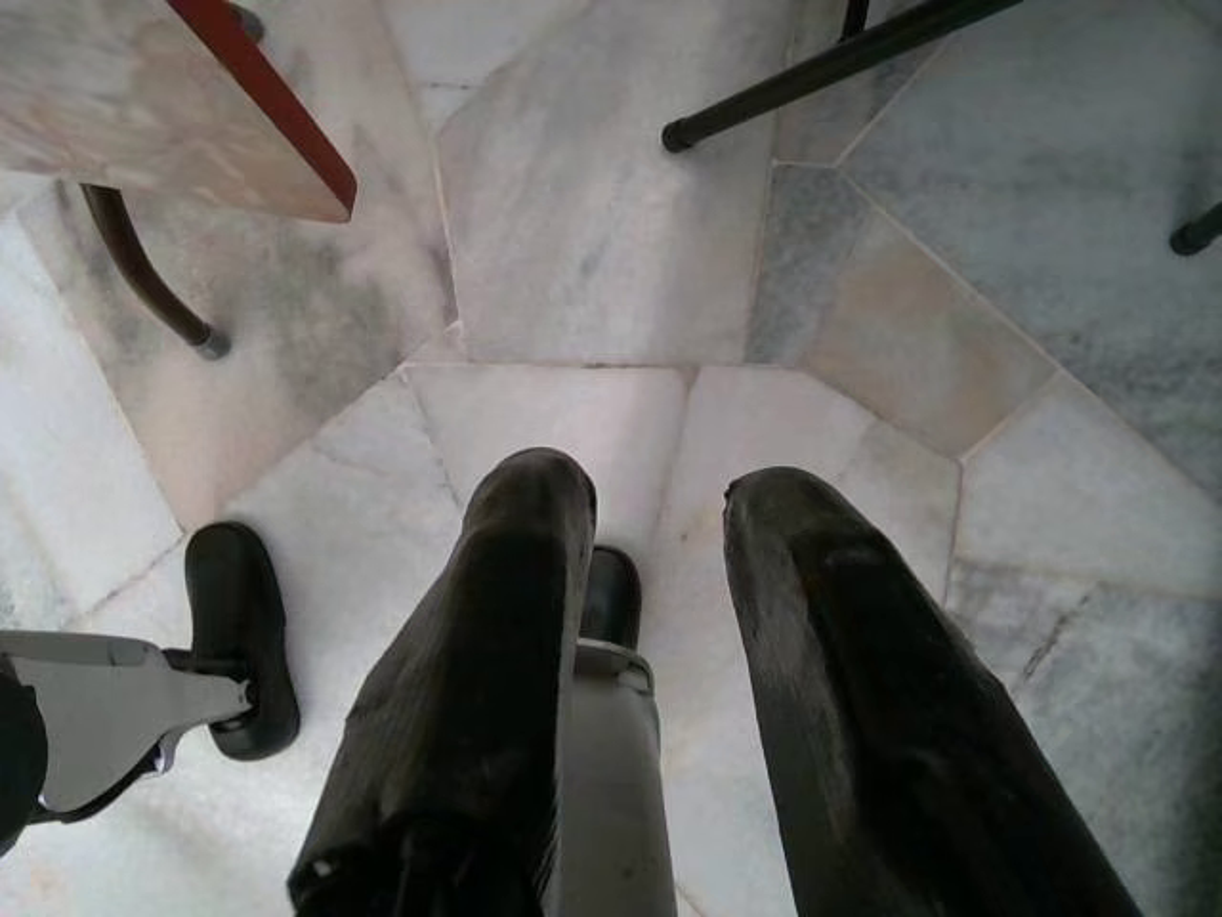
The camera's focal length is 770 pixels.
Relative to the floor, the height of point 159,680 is 186 mm.
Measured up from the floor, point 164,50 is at 422 mm.
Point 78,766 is 264 mm above the floor.
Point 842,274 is 0 mm above the floor.
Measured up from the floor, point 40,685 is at 285 mm.
